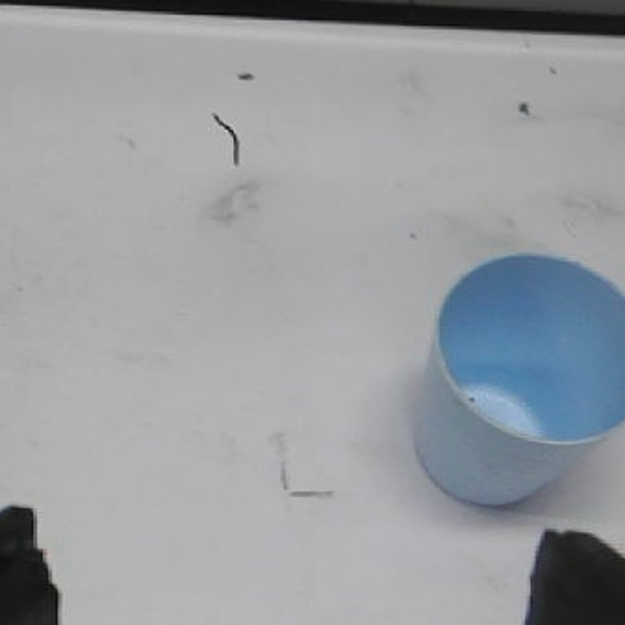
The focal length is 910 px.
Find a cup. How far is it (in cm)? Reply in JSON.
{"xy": [538, 368], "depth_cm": 37.1}
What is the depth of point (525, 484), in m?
0.338
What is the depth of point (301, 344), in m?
0.394
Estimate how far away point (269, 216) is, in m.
0.426
